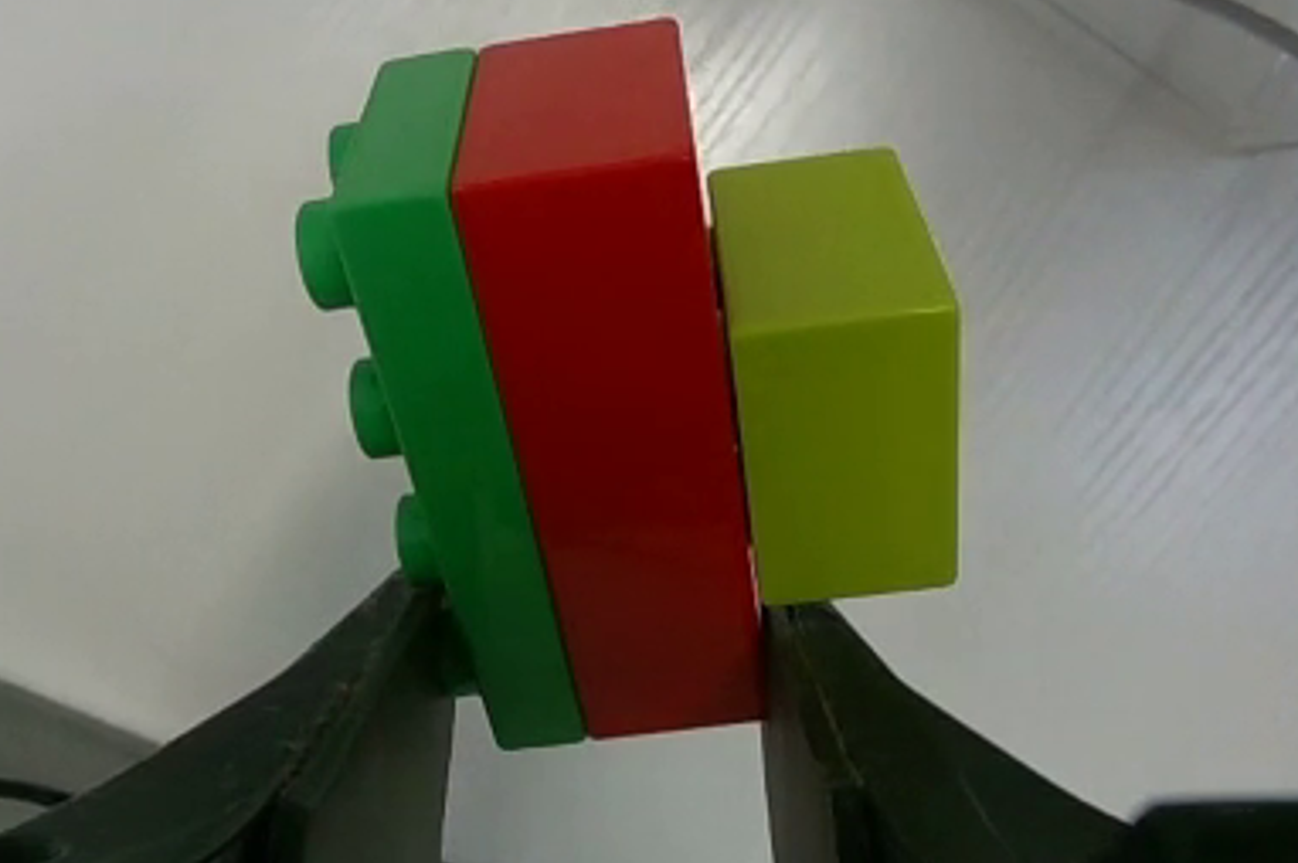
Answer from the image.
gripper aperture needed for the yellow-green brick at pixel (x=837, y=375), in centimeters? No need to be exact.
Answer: 2
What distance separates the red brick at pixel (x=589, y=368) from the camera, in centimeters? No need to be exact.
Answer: 11
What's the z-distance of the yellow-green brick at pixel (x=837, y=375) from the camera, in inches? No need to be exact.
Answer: 4
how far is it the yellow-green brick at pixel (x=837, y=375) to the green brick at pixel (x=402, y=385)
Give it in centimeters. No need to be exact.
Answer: 4
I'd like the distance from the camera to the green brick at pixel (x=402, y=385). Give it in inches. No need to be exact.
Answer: 4
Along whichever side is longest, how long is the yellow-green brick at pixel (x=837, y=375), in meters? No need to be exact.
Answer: 0.04
